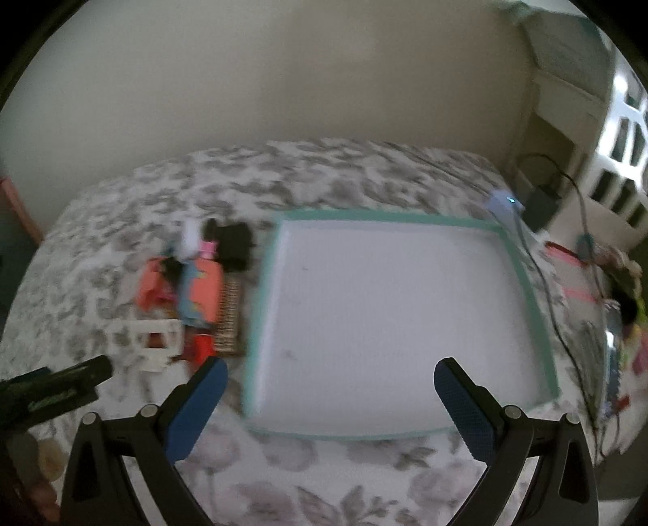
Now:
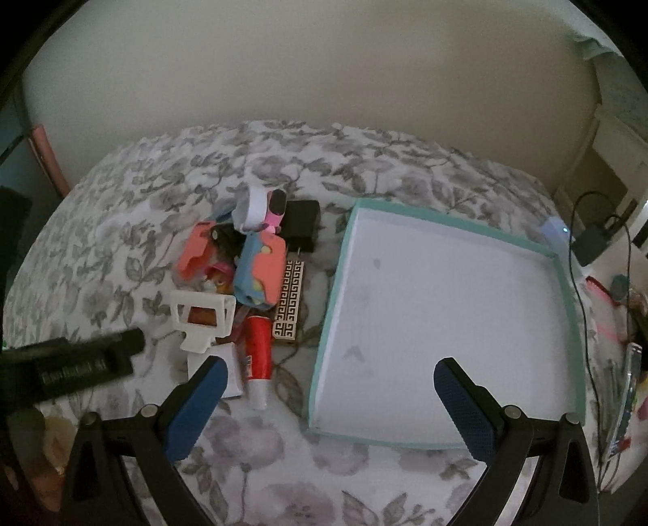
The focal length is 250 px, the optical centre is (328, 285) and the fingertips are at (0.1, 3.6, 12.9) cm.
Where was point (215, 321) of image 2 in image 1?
[167, 343]
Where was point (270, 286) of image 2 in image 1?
[208, 306]
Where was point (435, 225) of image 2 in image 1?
[365, 223]
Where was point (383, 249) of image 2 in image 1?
[312, 256]
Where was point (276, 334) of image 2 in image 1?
[218, 348]
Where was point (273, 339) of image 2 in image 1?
[217, 352]
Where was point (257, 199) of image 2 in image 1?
[192, 230]
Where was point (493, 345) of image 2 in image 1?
[439, 328]
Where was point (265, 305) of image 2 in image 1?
[206, 324]
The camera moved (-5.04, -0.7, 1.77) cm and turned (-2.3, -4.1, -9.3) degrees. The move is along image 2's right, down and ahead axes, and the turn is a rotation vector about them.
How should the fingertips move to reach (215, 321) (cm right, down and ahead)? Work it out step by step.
Same point in image 1: (167, 343)
Lens distortion: too large to triangulate
Depth ~ 18.6 cm
Right of the camera ~ -9.2 cm
Down from the camera ~ 3.0 cm
Offset = (right, down, depth) - fingertips = (-9.2, 3.0, 18.6) - (0.1, 3.6, 12.9) = (-9.3, -0.6, 5.7) cm
Is that point where the fingertips would close? no
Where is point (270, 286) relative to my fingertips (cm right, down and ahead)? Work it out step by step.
Same point in image 1: (208, 306)
Lens distortion: too large to triangulate
Depth ~ 20.4 cm
Right of the camera = (x - centre x) * depth / focal length = (270 - 328) * 20.4 / 250 = -4.7 cm
Down from the camera = (y - centre y) * depth / focal length = (286 - 285) * 20.4 / 250 = 0.1 cm
Offset = (right, down, depth) - fingertips = (-4.7, 0.1, 20.4) - (0.1, 3.6, 12.9) = (-4.8, -3.5, 7.5) cm
Is that point where the fingertips would close? no
